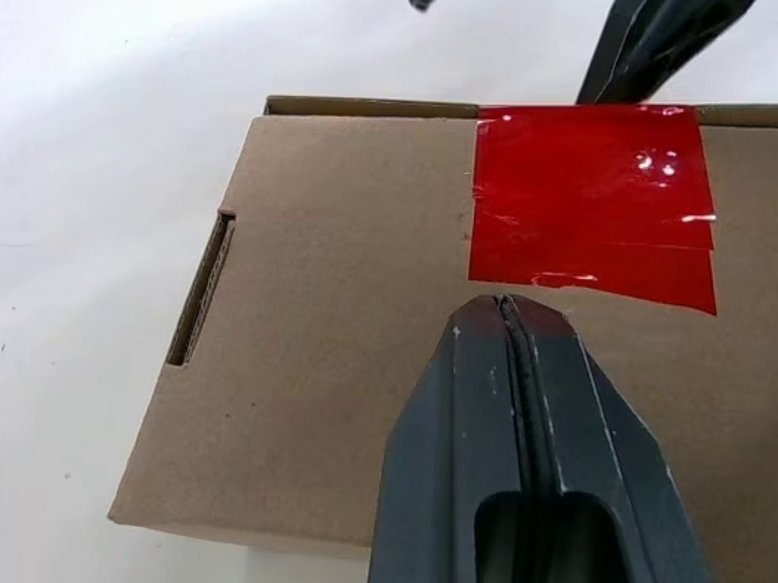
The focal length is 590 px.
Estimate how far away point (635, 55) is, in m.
0.12
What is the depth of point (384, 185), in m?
0.12
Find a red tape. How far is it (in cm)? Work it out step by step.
Pixel: (592, 199)
Edges: (473, 200), (714, 210)
Apparent size = √((714 − 473)² + (210 − 200)²) = 241 px
True size ≈ 4.5 cm
Distance from the camera = focal length × true size / apparent size = 590 × 4.5 / 241 = 11.0 cm
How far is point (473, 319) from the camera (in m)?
0.09
